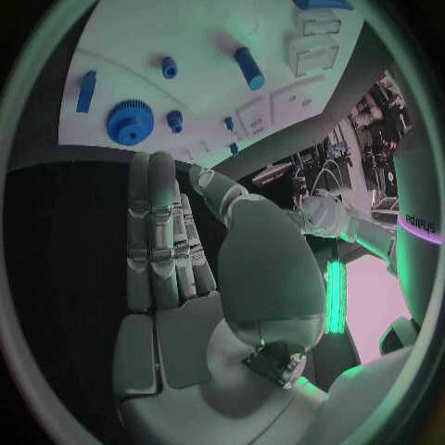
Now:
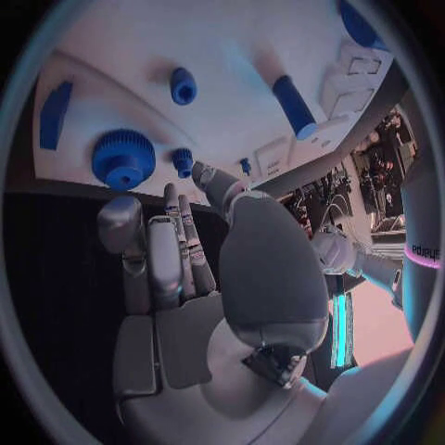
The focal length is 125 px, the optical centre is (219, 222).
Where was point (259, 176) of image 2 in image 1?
[244, 135]
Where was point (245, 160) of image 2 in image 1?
[228, 119]
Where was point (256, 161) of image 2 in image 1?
[239, 120]
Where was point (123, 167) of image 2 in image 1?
[131, 126]
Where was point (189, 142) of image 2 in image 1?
[179, 105]
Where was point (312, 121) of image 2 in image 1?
[261, 75]
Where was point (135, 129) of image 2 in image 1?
[139, 98]
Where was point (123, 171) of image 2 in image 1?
[131, 129]
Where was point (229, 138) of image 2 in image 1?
[210, 99]
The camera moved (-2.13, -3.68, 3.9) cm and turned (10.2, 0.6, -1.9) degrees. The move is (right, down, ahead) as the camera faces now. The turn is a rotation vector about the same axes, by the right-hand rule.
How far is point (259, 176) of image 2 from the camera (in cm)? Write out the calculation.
Match in image 1: (244, 135)
Lens distortion: too large to triangulate
Depth by eye: about 27.0 cm
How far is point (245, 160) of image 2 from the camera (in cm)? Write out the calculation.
Match in image 1: (228, 119)
Lens distortion: too large to triangulate
Depth by eye: about 18.2 cm
